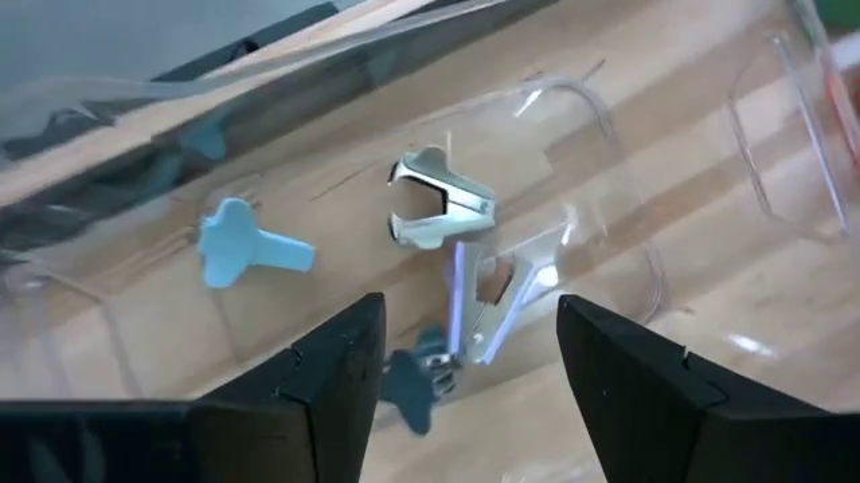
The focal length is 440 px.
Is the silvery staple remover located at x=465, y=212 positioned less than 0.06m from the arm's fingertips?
no
